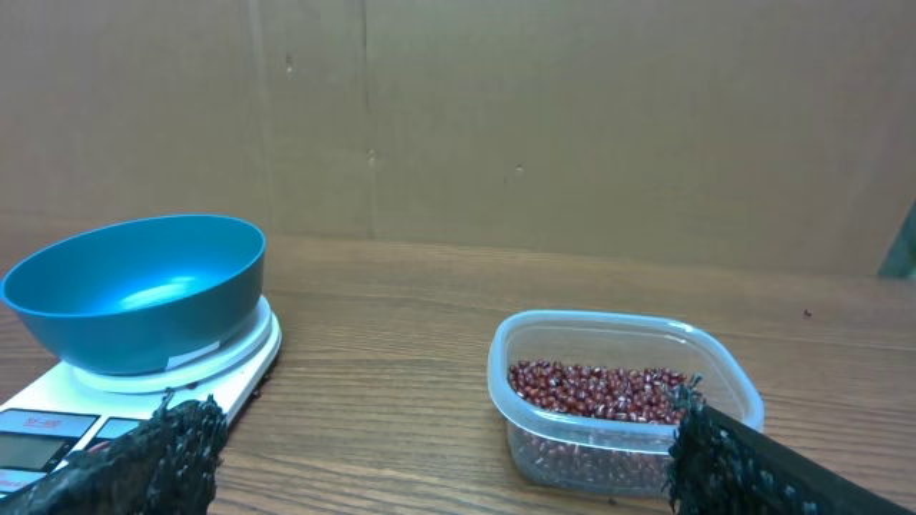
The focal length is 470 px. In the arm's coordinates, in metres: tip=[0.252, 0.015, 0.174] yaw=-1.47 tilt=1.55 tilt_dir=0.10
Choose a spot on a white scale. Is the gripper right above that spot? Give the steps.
White scale: pixel (86, 394)
Spot straight below the gripper: below the image
Offset right in the image: about -0.252 m
Offset up in the image: about 0.178 m
Image right, in the arm's axes = (cos(yaw), sin(yaw)) = (cos(-1.47), sin(-1.47)) = (0.101, -0.995)
Image up, in the arm's axes = (-sin(yaw), cos(yaw)) = (0.995, 0.101)
Move = offset right * image right + offset up * image up = -0.252 * (0.101, -0.995) + 0.178 * (0.995, 0.101) = (0.152, 0.269) m
New position = tip + move = (0.252, 0.015) + (0.152, 0.269) = (0.404, 0.284) m
Length of the move = sqrt(0.152^2 + 0.269^2) = 0.309 m
Lined up (within 0.02 m)? 0.309 >= 0.02, so no
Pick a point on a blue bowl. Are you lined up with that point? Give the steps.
Blue bowl: pixel (138, 288)
Spot straight below the gripper: below the image
Offset right in the image: about -0.271 m
Offset up in the image: about 0.279 m
Image right, in the arm's axes = (cos(yaw), sin(yaw)) = (cos(-1.47), sin(-1.47)) = (0.101, -0.995)
Image up, in the arm's axes = (-sin(yaw), cos(yaw)) = (0.995, 0.101)
Move = offset right * image right + offset up * image up = -0.271 * (0.101, -0.995) + 0.279 * (0.995, 0.101) = (0.250, 0.298) m
New position = tip + move = (0.252, 0.015) + (0.250, 0.298) = (0.502, 0.313) m
Length of the move = sqrt(0.250^2 + 0.298^2) = 0.389 m
Lined up (within 0.02 m)? 0.389 >= 0.02, so no
